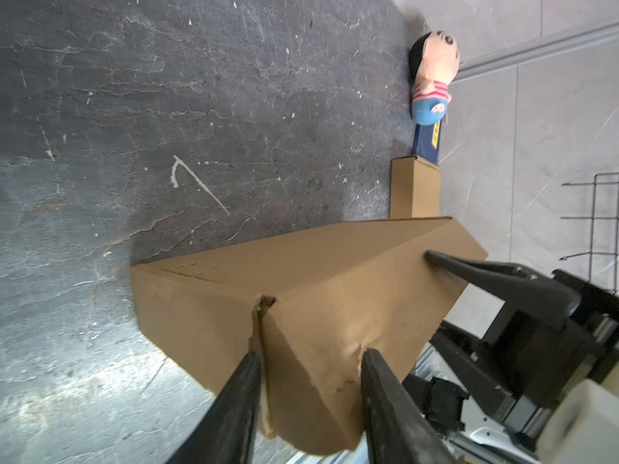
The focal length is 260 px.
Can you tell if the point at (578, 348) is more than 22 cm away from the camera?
no
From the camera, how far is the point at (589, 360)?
14.3 cm
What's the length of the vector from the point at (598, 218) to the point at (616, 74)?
31.1 cm
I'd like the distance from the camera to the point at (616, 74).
58.2 cm
